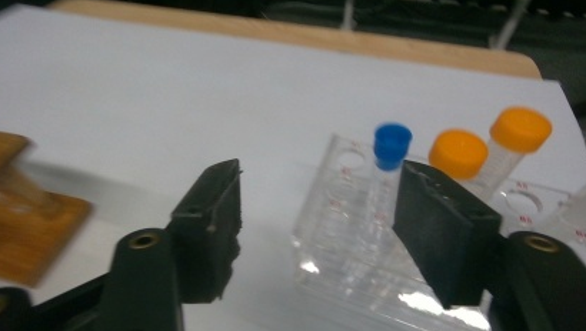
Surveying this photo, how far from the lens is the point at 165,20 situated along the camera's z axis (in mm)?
514

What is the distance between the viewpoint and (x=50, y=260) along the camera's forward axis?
218 mm

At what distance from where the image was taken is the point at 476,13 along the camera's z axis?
1793 mm

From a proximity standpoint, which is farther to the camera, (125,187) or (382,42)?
(382,42)

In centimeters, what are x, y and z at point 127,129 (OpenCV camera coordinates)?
(-17.0, -3.8, 31.7)

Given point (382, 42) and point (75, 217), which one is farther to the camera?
point (382, 42)

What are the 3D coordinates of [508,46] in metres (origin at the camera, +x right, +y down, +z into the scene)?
(1.079, -0.599, 1.565)

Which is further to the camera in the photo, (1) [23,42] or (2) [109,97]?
(1) [23,42]

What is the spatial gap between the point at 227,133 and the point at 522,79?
13.49 inches

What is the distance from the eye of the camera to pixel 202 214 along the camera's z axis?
0.226ft

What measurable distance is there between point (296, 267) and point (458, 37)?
1796mm

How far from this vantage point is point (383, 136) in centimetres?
14.2

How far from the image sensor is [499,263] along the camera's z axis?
68 millimetres

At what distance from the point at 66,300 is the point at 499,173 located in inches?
6.91

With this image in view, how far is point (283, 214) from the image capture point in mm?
248

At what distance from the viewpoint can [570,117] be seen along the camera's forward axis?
317 millimetres

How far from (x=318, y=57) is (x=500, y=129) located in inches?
11.58
